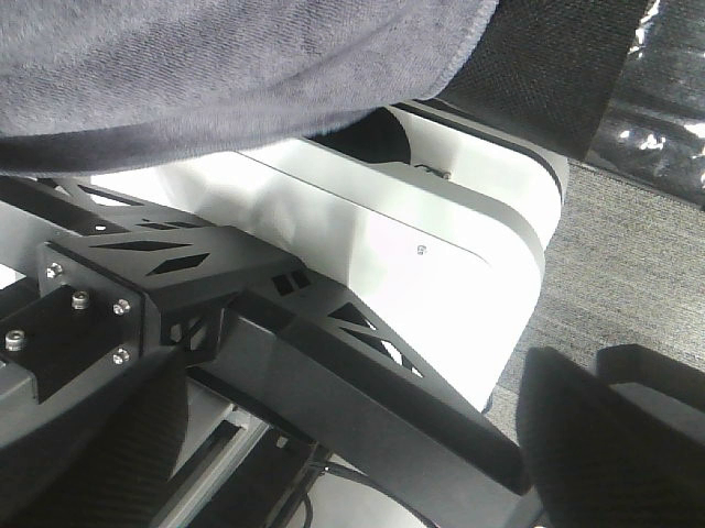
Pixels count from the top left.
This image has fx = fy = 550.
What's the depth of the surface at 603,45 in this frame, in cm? The depth is 20.1 centimeters.
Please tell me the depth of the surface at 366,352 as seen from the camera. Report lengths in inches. About 13.3 inches from the camera.
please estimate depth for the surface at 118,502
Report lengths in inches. 3.5 inches.
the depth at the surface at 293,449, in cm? Around 40.1 centimeters.
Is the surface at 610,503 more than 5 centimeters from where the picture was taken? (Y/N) Y
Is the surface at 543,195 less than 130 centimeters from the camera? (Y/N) Y
